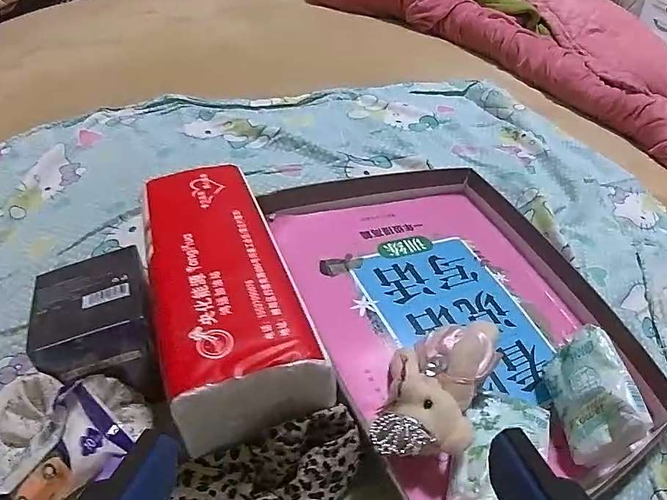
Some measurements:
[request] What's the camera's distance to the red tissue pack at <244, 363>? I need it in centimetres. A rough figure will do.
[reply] About 19 cm.
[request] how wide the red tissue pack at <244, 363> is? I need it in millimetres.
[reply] I'd estimate 71 mm.
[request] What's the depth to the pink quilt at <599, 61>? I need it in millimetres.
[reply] Estimated at 692 mm.
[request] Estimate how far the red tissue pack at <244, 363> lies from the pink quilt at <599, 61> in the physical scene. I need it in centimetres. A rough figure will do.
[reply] About 93 cm.
